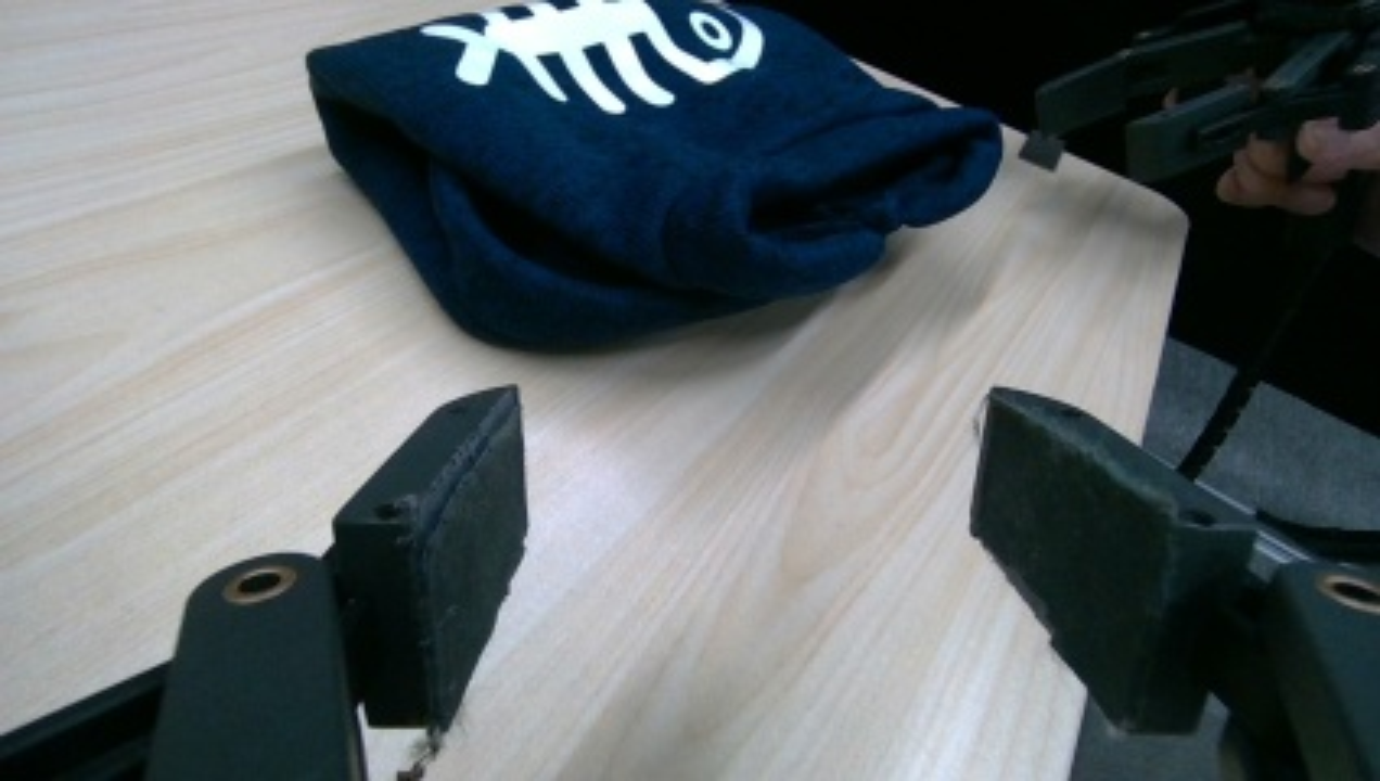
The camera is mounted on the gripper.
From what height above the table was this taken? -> It's 14 centimetres up.
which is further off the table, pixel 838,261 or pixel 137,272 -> It's pixel 838,261.
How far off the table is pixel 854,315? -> It's 0 centimetres up.
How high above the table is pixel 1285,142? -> Its height is 6 centimetres.
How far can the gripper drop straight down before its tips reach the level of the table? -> The drop is 6 centimetres.
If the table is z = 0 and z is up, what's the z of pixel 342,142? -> It's 2 centimetres up.
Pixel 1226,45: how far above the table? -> It's 8 centimetres up.
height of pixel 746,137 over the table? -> It's 4 centimetres up.
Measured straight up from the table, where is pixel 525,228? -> It's 3 centimetres up.
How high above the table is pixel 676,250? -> Its height is 4 centimetres.
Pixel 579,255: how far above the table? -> It's 3 centimetres up.
